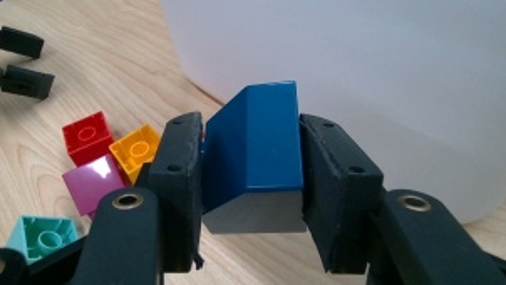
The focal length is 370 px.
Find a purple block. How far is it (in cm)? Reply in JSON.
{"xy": [94, 178], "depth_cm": 22.5}
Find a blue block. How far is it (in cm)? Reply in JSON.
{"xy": [252, 158], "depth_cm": 8.8}
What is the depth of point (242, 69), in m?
0.225
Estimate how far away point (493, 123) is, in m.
0.128
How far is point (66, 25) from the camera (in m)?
0.433
